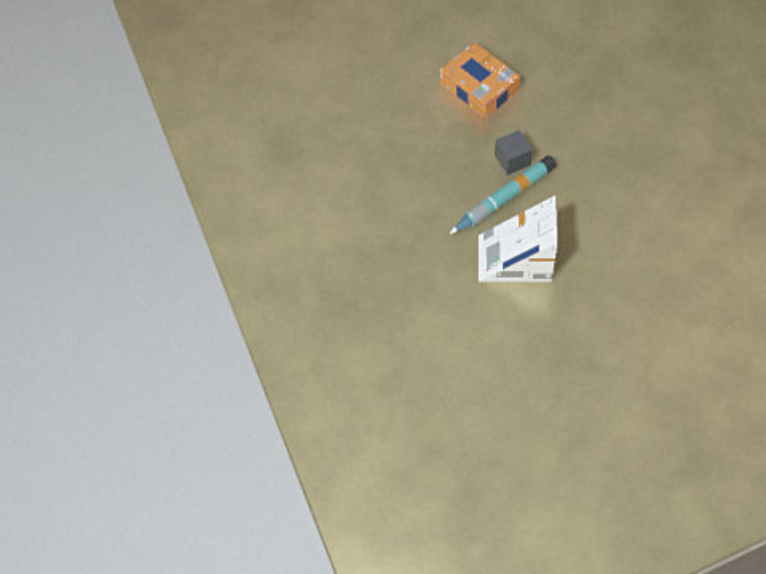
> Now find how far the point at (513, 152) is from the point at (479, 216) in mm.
Approx. 72 mm
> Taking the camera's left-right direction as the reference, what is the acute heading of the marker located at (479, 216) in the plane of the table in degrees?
Approx. 38 deg
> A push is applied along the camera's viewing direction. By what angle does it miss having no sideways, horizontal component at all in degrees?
Approx. 28 deg
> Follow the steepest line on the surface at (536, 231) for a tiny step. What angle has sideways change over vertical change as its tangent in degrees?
Approx. 44 deg
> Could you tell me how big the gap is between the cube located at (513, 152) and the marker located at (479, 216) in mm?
Approx. 6 mm
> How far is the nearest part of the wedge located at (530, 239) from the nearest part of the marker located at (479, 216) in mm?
Approx. 10 mm
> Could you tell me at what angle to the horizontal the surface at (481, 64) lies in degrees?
Approx. 0 deg
